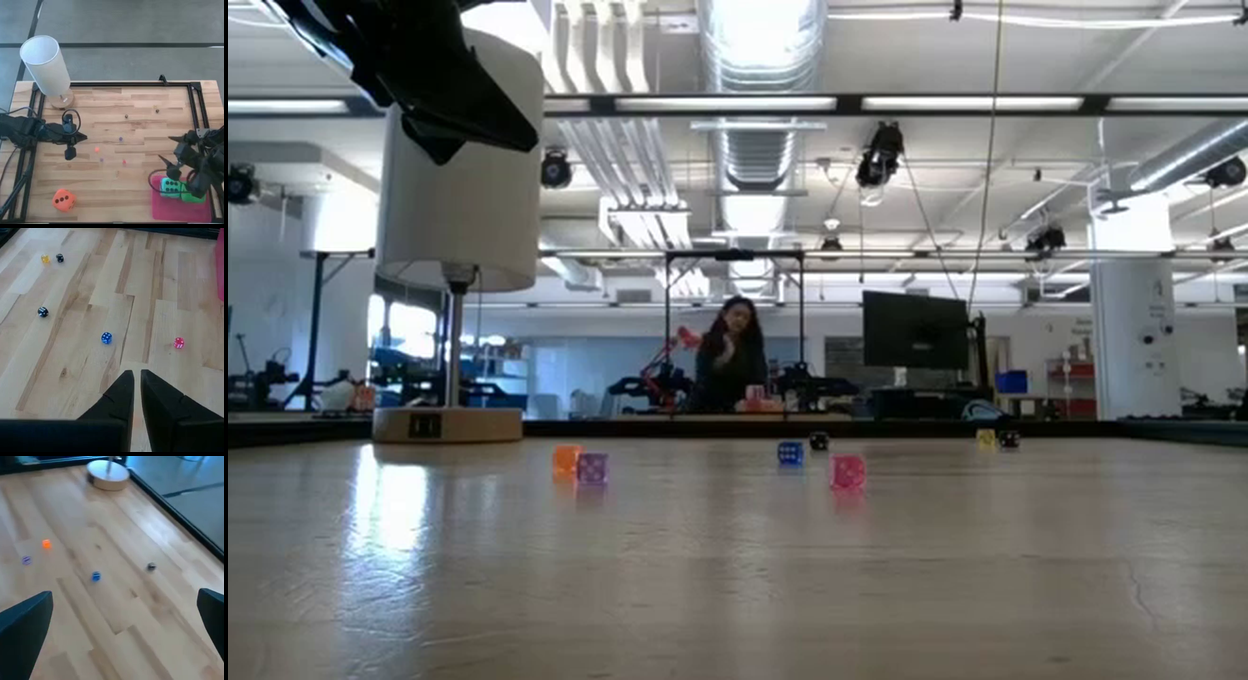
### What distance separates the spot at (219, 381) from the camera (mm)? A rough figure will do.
Maybe 307 millimetres.

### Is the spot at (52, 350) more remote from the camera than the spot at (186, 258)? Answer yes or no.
No

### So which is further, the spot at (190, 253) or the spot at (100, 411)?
That's the spot at (190, 253).

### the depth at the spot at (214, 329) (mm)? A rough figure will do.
369 millimetres.

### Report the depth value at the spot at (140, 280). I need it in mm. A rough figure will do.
The camera is 449 millimetres from the spot at (140, 280).

